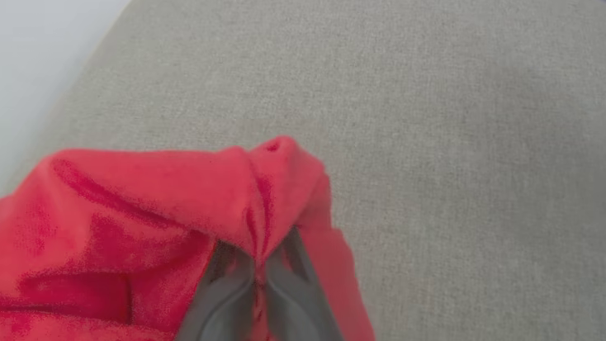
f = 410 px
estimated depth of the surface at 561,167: 0.264 m
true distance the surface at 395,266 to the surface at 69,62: 0.532 m
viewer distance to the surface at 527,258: 0.226 m
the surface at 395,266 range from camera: 0.224 m
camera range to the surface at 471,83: 0.311 m
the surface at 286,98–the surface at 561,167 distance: 0.190 m
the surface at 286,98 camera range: 0.314 m
